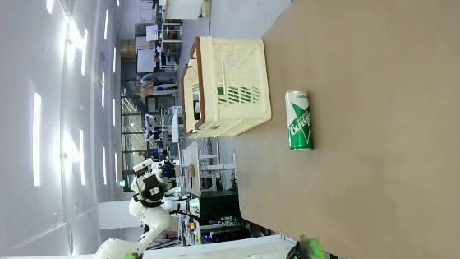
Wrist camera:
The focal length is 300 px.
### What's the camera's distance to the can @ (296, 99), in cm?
The depth is 61.7 centimeters.

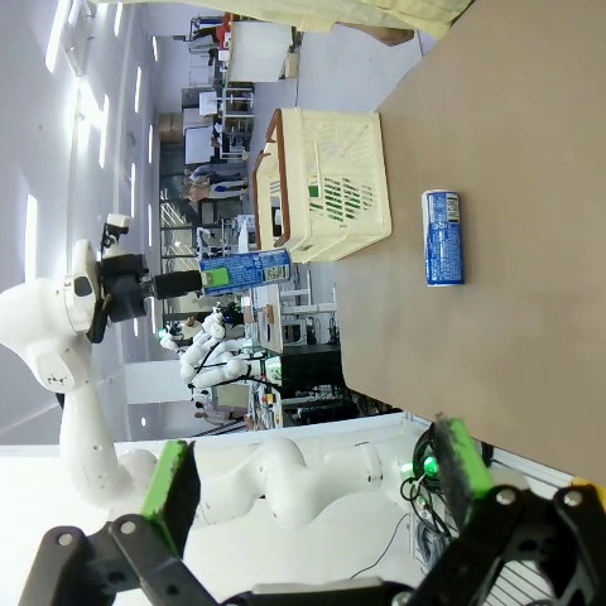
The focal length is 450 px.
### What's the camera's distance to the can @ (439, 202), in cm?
The depth is 59.2 centimeters.

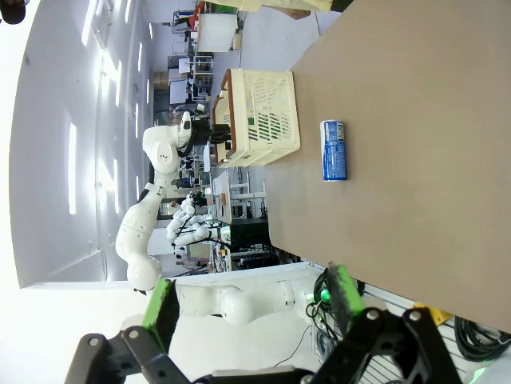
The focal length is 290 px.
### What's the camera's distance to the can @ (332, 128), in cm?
The depth is 59.0 centimeters.

